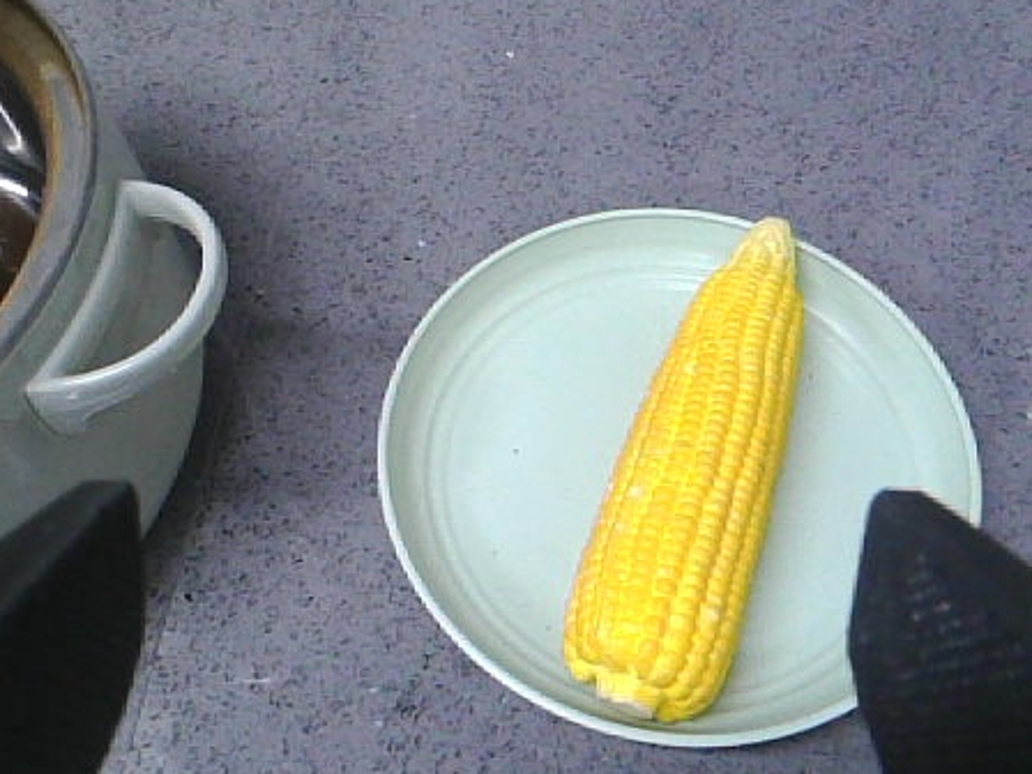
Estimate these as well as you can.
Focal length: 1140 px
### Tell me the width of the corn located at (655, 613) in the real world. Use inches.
1.9 inches

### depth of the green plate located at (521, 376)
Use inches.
16.4 inches

